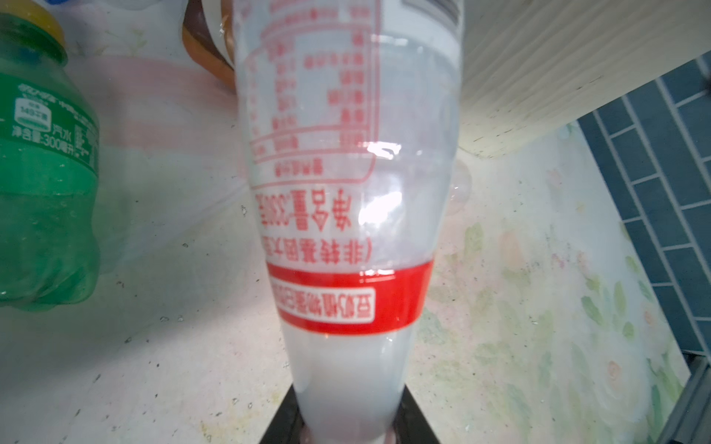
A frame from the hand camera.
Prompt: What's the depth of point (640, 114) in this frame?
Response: I'd say 44.7 cm.

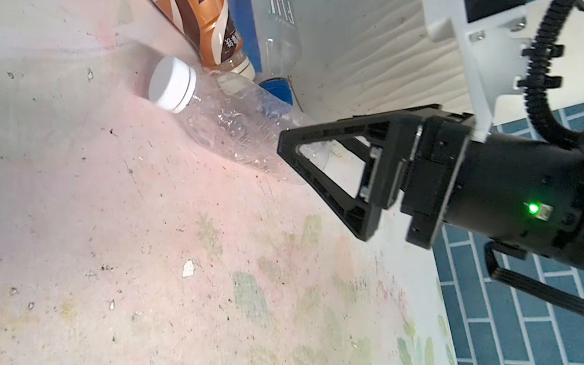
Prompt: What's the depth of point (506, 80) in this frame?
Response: I'd say 20.6 cm.

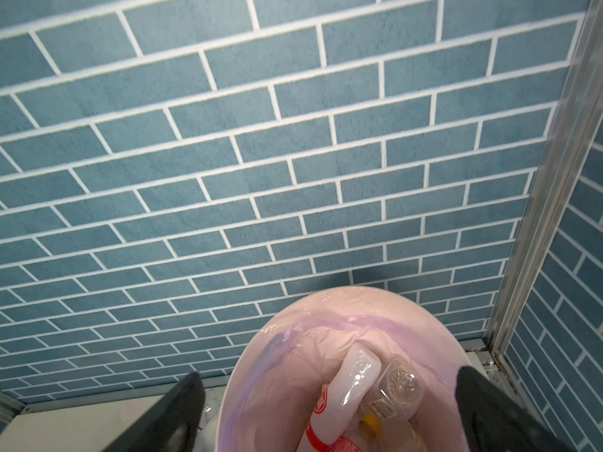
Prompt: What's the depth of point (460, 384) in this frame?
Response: I'd say 8.2 cm.

